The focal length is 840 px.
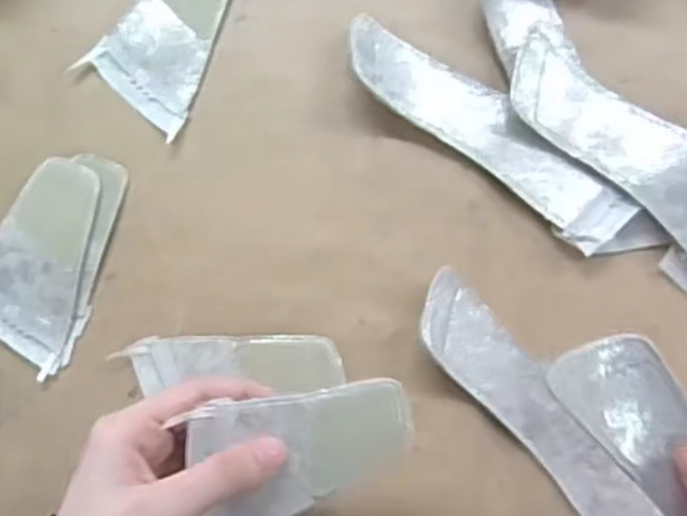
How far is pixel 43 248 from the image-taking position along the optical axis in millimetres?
398

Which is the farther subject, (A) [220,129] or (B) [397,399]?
(A) [220,129]

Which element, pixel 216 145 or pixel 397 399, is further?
pixel 216 145

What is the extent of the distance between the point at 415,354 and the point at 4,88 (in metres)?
0.247

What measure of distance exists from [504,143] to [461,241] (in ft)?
0.168

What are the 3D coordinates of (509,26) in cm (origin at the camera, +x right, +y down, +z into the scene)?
(7.9, -11.1, 41.9)

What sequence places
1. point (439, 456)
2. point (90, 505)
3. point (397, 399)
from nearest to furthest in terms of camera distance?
1. point (90, 505)
2. point (397, 399)
3. point (439, 456)

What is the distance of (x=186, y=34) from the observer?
420 mm

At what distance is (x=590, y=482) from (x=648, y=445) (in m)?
0.079

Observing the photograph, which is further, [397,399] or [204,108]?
[204,108]

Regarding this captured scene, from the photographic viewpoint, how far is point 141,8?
0.423 metres

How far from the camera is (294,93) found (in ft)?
1.378

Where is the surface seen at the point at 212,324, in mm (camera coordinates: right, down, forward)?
(-64, 32, 406)

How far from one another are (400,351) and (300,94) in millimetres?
136

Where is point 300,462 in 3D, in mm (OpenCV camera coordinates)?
(-17, 82, 332)

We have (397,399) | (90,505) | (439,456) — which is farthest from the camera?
(439,456)

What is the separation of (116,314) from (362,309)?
12.0 centimetres

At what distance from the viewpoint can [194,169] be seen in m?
0.414

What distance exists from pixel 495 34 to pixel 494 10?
0.011m

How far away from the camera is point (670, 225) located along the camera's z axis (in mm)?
400

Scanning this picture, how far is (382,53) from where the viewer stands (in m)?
0.414

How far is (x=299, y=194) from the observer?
1.351 ft

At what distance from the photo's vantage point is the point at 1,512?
387mm
